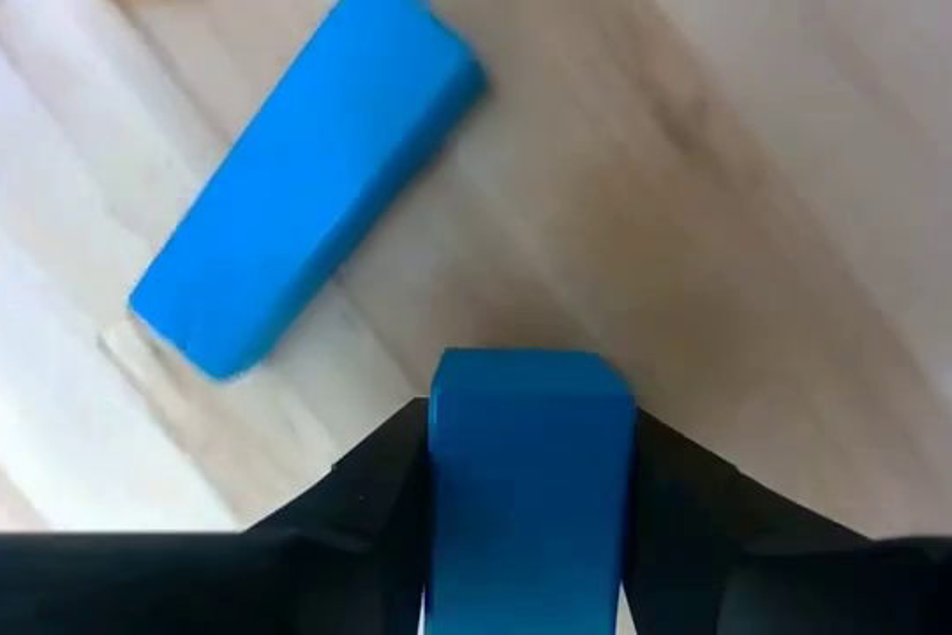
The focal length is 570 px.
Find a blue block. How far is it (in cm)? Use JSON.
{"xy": [381, 85], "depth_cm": 8.7}
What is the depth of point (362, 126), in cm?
8.8
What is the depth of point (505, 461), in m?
0.08
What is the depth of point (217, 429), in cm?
11.9
